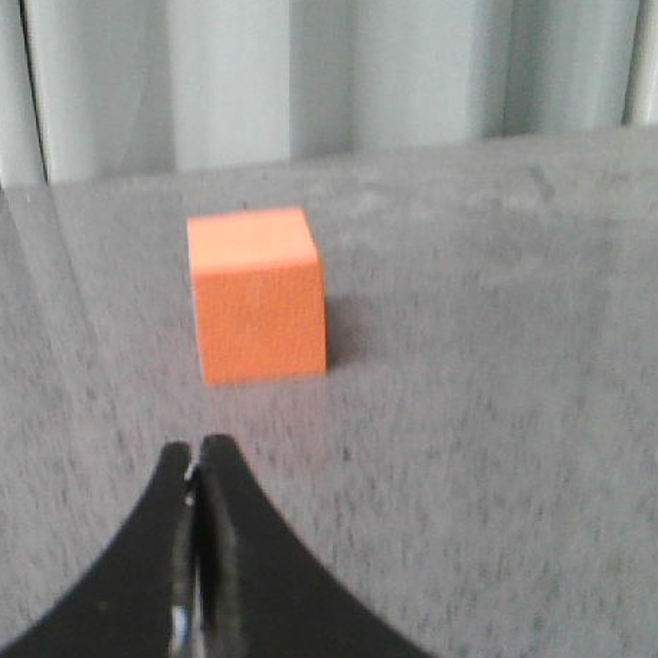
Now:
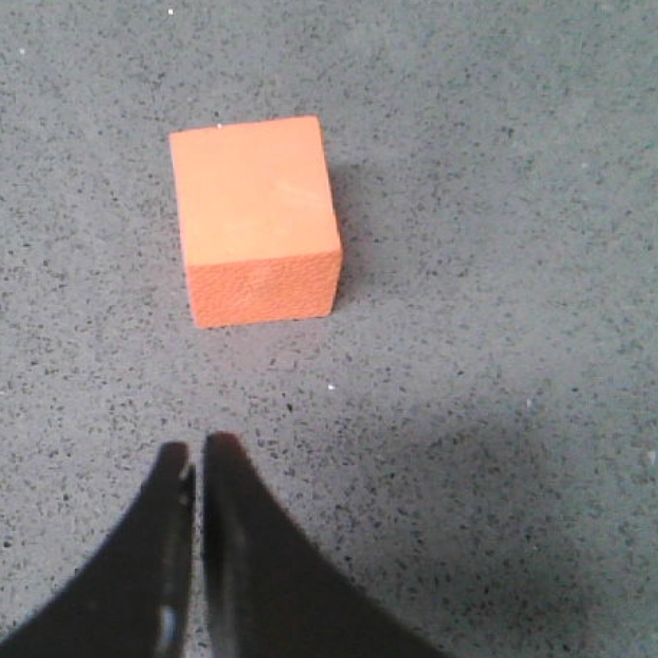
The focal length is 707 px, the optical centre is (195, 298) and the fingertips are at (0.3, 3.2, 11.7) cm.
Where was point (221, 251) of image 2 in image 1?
[221, 266]
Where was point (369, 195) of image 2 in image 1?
[359, 311]
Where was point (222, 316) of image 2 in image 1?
[227, 362]
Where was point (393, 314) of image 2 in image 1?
[385, 370]
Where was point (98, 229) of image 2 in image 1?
[125, 333]
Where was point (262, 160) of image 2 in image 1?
[258, 228]
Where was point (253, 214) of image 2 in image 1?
[249, 250]
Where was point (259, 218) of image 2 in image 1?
[254, 252]
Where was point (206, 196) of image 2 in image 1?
[212, 244]
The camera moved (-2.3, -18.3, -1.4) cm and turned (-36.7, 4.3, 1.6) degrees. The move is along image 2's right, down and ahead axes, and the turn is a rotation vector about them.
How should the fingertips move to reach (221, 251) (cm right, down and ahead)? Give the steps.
Same point in image 1: (221, 266)
Lens distortion: small
Without the rotation = (221, 266) rotated by (36.7, -4.3, -1.6) degrees = (157, -281)
Shift in y = -281 - 251 = -532 px
Pixels from centre = -281 - 298 = -579 px
Depth = (focal length * move down - pixels from centre * move ahead) / shift = (707 * (-18.3) - (-579) * (-1.4)) / (-532) = (-12938.1 - 810.6) / (-532) = -13748.7 / (-532) = 25.8 cm
Right of the camera = (x - centre x) * depth / focal length = (221 - 195) * 25.8 / 707 = 0.9 cm
Down from the camera = (y - centre y) * depth / focal length = (251 - 298) * 25.8 / 707 = -1.7 cm
Offset = (right, down, depth) - fingertips = (0.9, -1.7, 25.8) - (0.3, 3.2, 11.7) = (0.6, -4.9, 14.1) cm
If I closed now, would that point be between the fingertips? no
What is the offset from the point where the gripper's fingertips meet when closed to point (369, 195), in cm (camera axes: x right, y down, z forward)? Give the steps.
Same point in image 1: (359, 311)
Lens distortion: small
Without the rotation = (359, 311) rotated by (36.7, -4.3, -1.6) degrees = (326, -210)
Shift in y = -210 - 195 = -405 px
Pixels from centre = -210 - 298 = -508 px
Depth = (focal length * move down - pixels from centre * move ahead) / shift = (707 * (-18.3) - (-508) * (-1.4)) / (-405) = (-12938.1 - 711.2) / (-405) = -13649.3 / (-405) = 33.7 cm
Right of the camera = (x - centre x) * depth / focal length = (369 - 195) * 33.7 / 707 = 8.3 cm
Down from the camera = (y - centre y) * depth / focal length = (195 - 298) * 33.7 / 707 = -4.9 cm
Offset = (right, down, depth) - fingertips = (8.3, -4.9, 33.7) - (0.3, 3.2, 11.7) = (8.0, -8.1, 22.0) cm
If I closed now, would that point be between the fingertips? no
